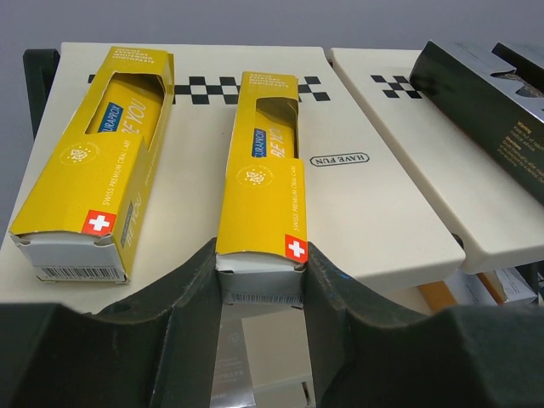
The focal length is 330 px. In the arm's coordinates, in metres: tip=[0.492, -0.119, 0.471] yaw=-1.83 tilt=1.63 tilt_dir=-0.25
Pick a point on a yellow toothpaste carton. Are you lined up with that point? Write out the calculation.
Yellow toothpaste carton: pixel (262, 170)
Spot straight below the gripper: (262, 247)
Error right in the image ≈ -0.004 m
Error up in the image ≈ 0.026 m
Image right, in the arm's axes = (cos(yaw), sin(yaw)) = (cos(-1.83), sin(-1.83)) = (-0.256, -0.967)
Image up, in the arm's axes = (-sin(yaw), cos(yaw)) = (0.967, -0.256)
Move = error right × image right + error up × image up = -0.004 × (-0.256, -0.967) + 0.026 × (0.967, -0.256) = (0.026, -0.003) m
Target = tip + move = (0.492, -0.119) + (0.026, -0.003) = (0.518, -0.122) m
Length of the move = √(0.026² + (-0.003)²) = 0.026 m
Lined up (within 0.02 m)? 0.026 ≥ 0.02, so no
